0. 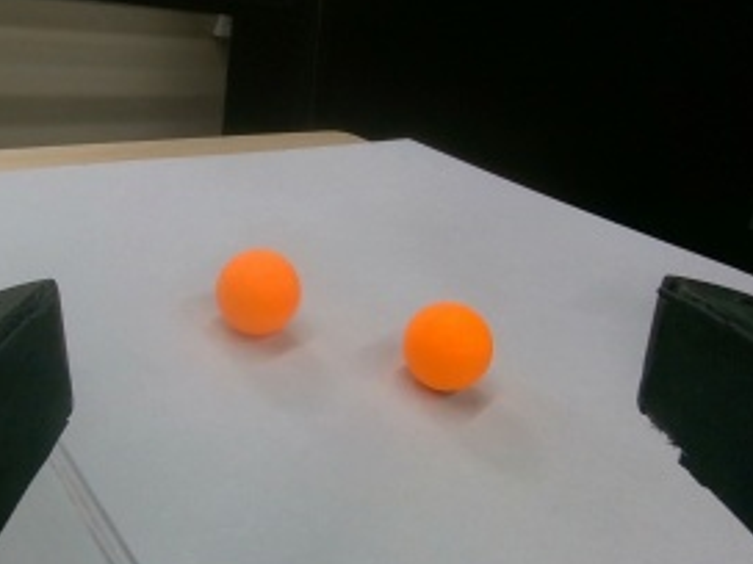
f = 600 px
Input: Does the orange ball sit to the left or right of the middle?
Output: left
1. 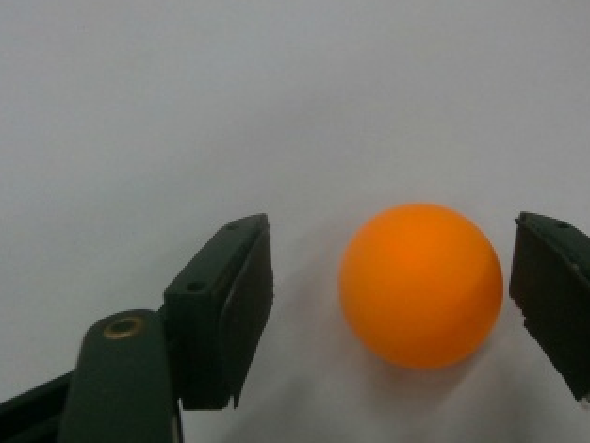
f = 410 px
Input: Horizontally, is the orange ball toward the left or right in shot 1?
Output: right
